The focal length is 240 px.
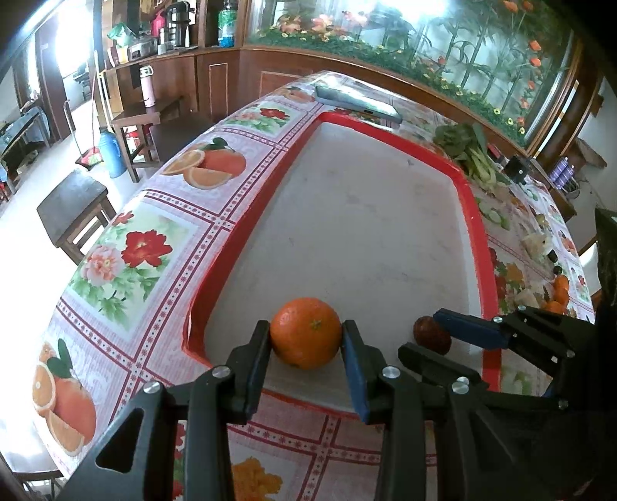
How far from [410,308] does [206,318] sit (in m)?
0.139

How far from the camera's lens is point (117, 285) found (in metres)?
0.127

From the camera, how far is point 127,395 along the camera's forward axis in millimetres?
97

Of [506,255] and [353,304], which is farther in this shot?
[506,255]

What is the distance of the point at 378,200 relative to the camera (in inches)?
8.53

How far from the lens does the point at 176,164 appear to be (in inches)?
7.63

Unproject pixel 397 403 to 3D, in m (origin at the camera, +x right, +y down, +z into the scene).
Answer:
(0.029, 0.043, 0.061)

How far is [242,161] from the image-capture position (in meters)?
0.210

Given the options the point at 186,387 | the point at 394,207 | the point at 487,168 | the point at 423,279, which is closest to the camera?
the point at 186,387

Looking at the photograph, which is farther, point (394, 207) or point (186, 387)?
point (394, 207)

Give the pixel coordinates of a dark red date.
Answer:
[431,334]

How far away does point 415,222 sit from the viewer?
0.694 ft

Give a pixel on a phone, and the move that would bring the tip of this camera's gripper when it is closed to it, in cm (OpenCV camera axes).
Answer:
(357, 102), offset (9.5, -33.1, 21.8)

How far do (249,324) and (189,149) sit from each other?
197mm

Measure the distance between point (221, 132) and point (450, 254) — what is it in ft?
0.918

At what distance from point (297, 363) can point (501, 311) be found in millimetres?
218

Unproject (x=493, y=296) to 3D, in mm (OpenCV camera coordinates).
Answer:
(156, 25, 149)

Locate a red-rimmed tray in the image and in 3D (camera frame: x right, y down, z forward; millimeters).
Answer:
(255, 200), at (-34, -44, 155)

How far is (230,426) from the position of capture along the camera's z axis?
0.106 m

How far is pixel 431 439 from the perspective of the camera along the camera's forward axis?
0.370ft
